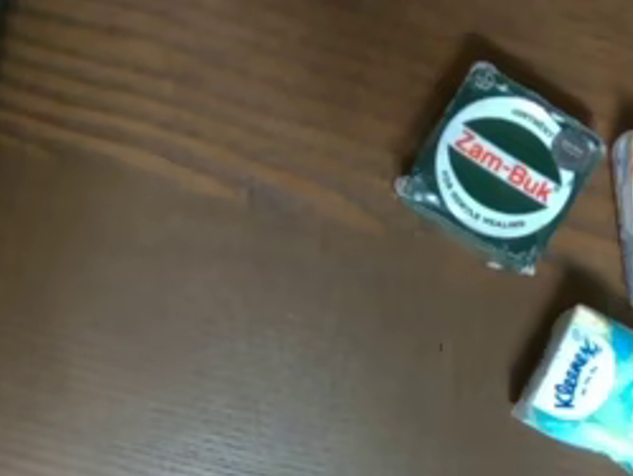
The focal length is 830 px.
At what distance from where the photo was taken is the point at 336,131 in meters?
0.348

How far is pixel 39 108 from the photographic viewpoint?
0.351 meters

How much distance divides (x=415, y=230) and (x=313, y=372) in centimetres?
7.3

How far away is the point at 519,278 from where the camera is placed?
1.129 feet

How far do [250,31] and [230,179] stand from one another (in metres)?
0.061

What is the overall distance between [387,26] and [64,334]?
182mm

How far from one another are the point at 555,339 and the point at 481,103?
0.099 meters

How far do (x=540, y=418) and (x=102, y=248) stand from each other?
0.188m

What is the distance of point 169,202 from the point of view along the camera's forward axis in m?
0.348

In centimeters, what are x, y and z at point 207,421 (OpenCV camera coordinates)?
(-4.3, 7.5, 34.3)

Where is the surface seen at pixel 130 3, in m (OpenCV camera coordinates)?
(-0.073, -0.094, 0.353)

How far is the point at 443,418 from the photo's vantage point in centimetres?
34.1

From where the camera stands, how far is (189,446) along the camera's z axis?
343 millimetres

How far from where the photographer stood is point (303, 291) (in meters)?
0.345

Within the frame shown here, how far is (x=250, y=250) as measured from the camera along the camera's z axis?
346 millimetres

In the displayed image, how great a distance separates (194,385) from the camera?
344mm

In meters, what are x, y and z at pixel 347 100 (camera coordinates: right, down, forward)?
(0.014, -0.057, 0.349)

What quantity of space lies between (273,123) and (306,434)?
0.421ft
